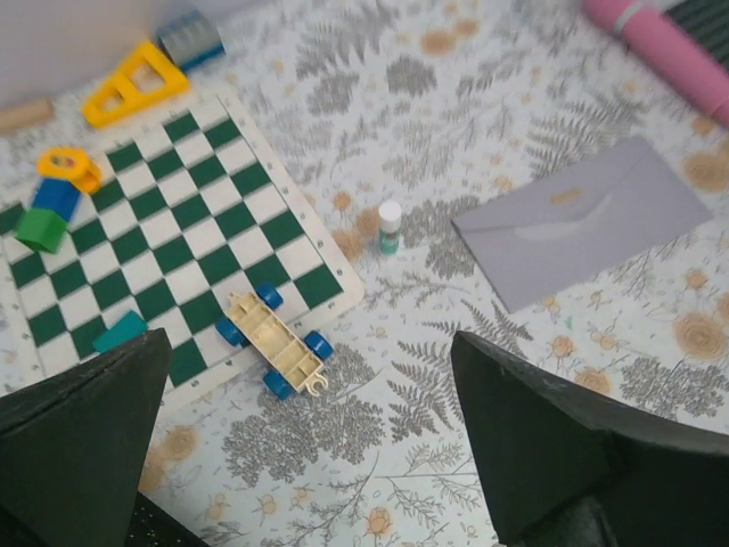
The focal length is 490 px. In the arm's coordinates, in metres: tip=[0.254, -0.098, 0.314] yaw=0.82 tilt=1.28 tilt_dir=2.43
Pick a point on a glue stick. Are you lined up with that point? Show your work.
Glue stick: at (390, 211)
Spot straight below the gripper: (352, 436)
Gap right in the image ≈ 0.039 m
Gap up in the image ≈ 0.173 m
Image right, in the arm's axes = (cos(yaw), sin(yaw)) = (cos(0.82), sin(0.82)) = (0.682, 0.731)
Image up, in the arm's axes = (-sin(yaw), cos(yaw)) = (-0.731, 0.682)
Move = gap right × image right + gap up × image up = 0.039 × (0.682, 0.731) + 0.173 × (-0.731, 0.682) = (-0.100, 0.146) m
Goal = tip + move = (0.254, -0.098) + (-0.100, 0.146) = (0.154, 0.048) m
Length of the move = √((-0.100)² + 0.146²) = 0.177 m
Lined up (within 0.02 m)? 0.177 ≥ 0.02, so no
